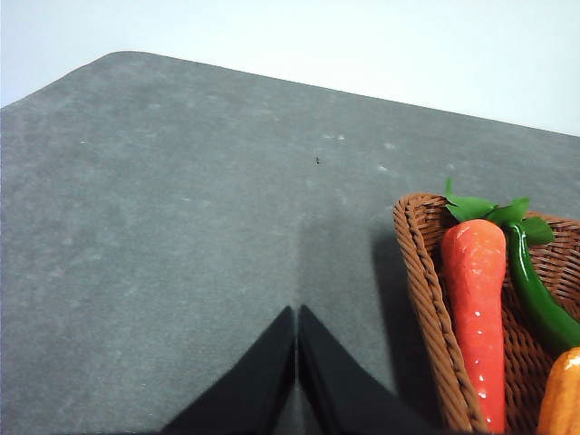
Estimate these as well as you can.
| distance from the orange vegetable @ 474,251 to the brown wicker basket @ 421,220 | 5.1 cm. |
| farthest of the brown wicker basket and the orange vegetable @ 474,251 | The brown wicker basket. |
